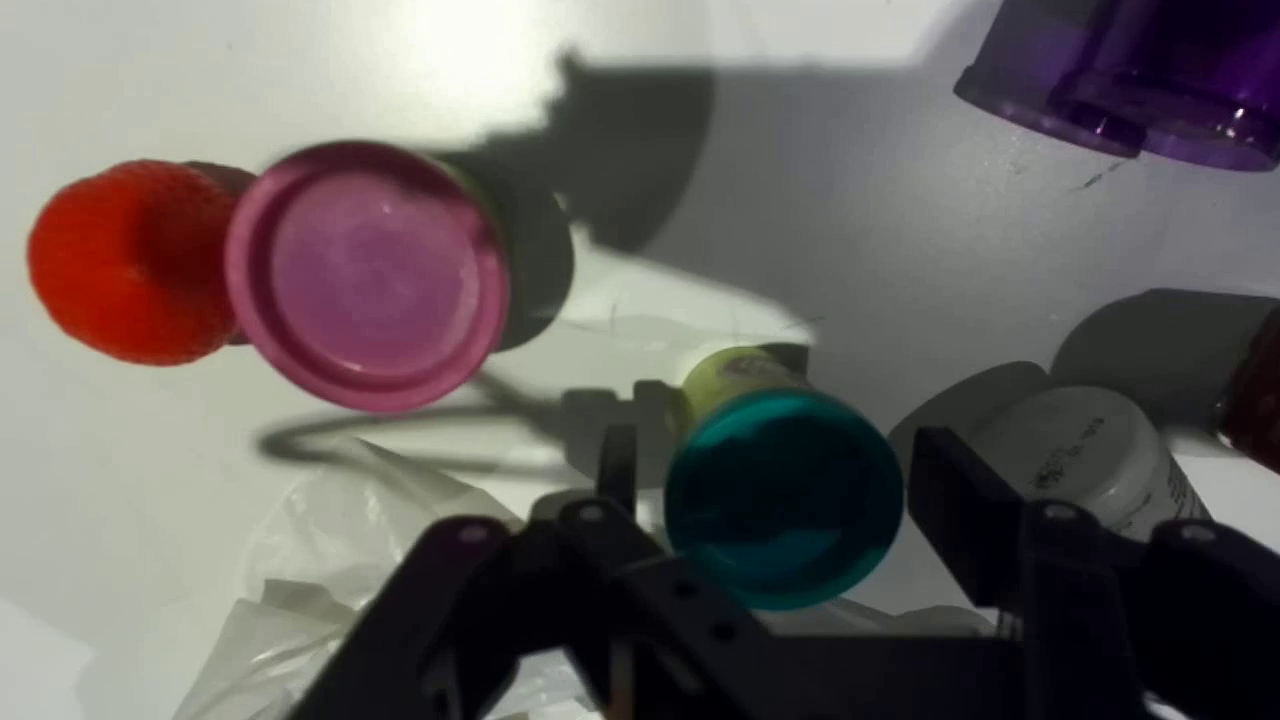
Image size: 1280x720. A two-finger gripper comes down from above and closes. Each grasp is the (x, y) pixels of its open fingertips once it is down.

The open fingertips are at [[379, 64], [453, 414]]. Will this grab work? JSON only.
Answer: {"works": true}

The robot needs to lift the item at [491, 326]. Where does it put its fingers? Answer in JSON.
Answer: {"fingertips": [[291, 111], [508, 381]]}

